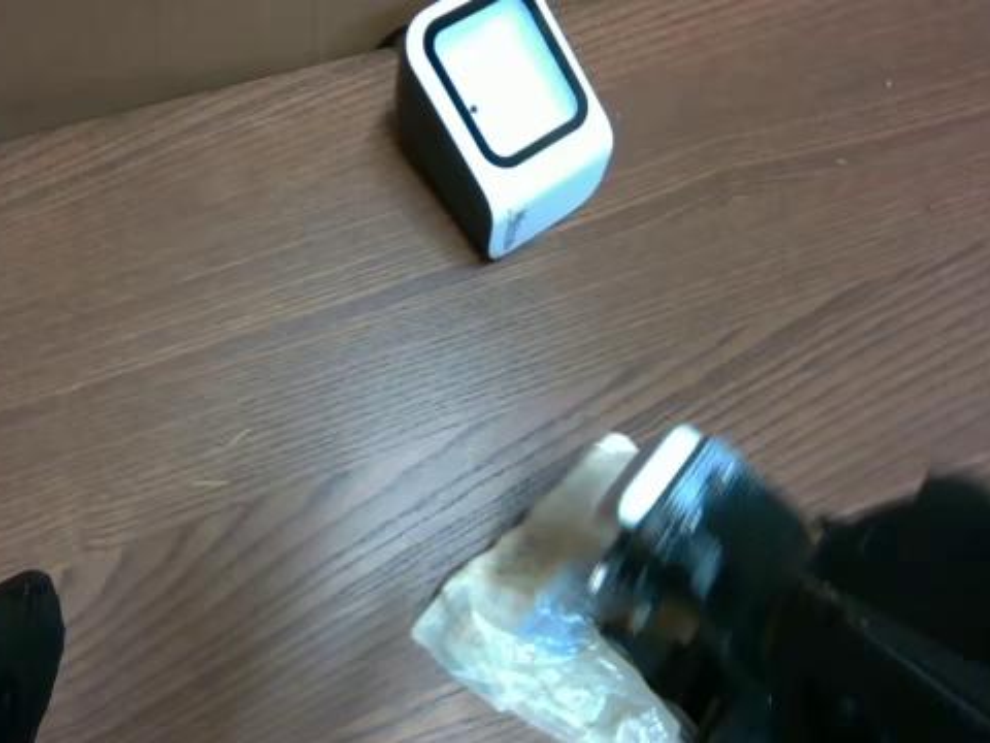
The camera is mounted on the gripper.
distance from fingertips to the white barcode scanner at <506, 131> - 12.1 inches
